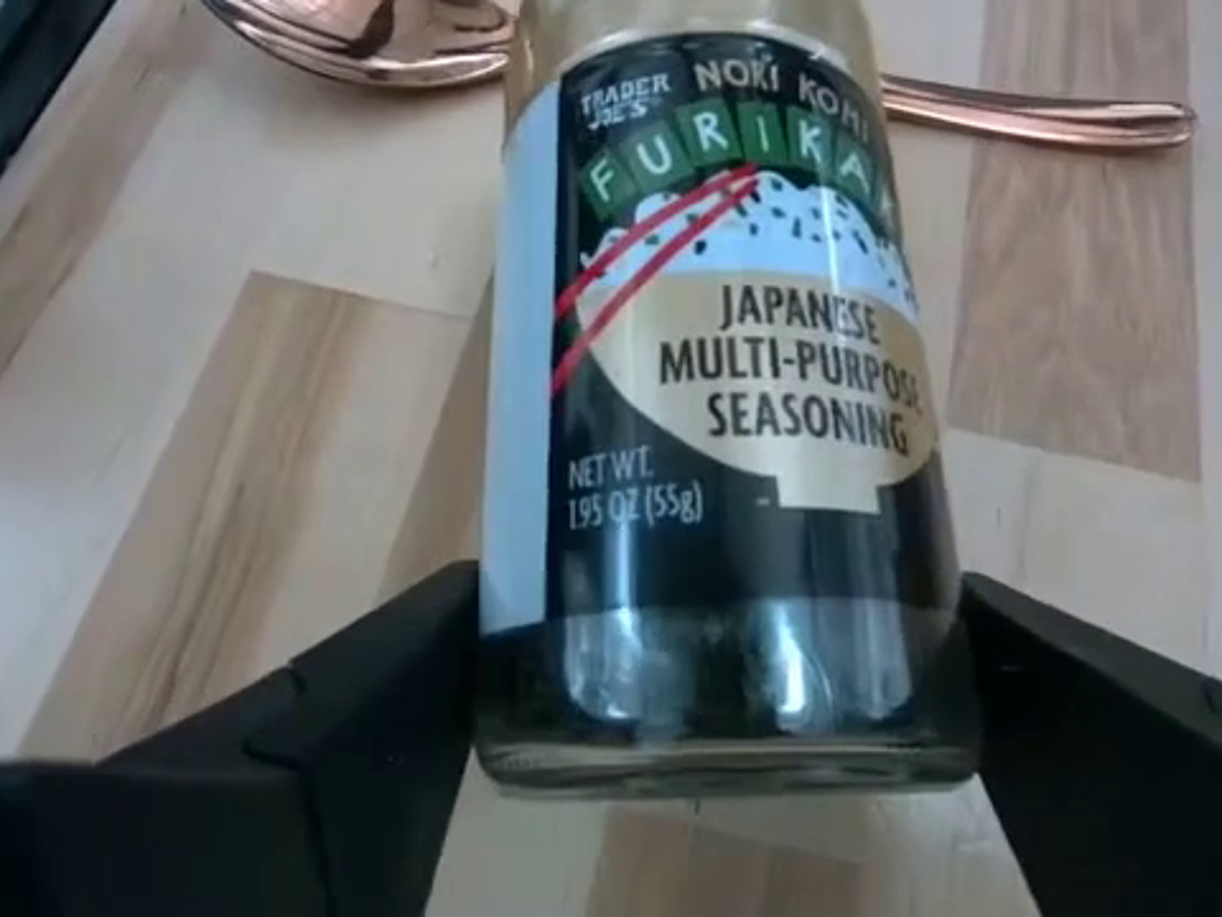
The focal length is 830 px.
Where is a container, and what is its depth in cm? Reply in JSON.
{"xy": [724, 653], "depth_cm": 7.6}
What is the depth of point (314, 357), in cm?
14.8
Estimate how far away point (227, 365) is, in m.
0.15
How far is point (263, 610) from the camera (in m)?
0.13
